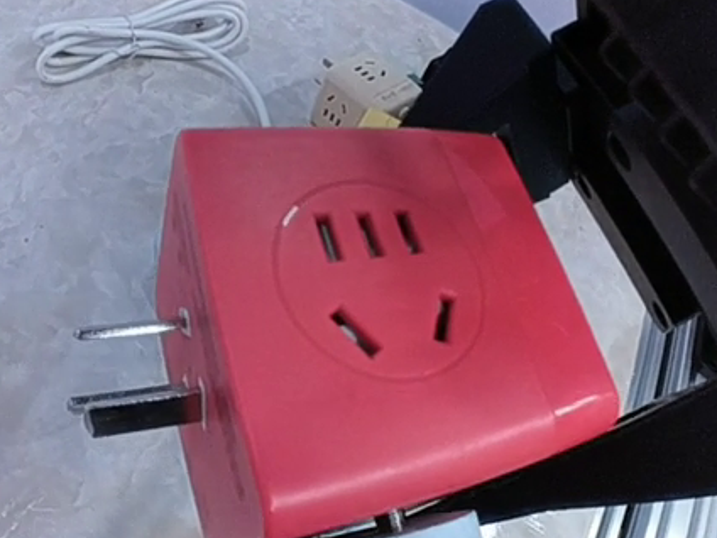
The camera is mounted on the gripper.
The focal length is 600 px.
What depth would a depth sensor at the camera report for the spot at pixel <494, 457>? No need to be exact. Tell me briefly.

Measured from the camera, the spot at pixel <494, 457> is 7 cm away.

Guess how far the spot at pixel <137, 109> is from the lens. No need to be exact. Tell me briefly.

The estimated depth of the spot at pixel <137, 109> from the camera is 41 cm.

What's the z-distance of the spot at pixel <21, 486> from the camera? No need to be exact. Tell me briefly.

Measured from the camera, the spot at pixel <21, 486> is 25 cm away.

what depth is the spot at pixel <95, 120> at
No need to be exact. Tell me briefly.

The spot at pixel <95, 120> appears at a camera distance of 39 cm.

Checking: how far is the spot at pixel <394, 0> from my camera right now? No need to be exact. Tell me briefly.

The spot at pixel <394, 0> lies at roughly 61 cm from the camera.

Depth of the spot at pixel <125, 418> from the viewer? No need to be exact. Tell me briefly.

The spot at pixel <125, 418> has a depth from the camera of 9 cm.

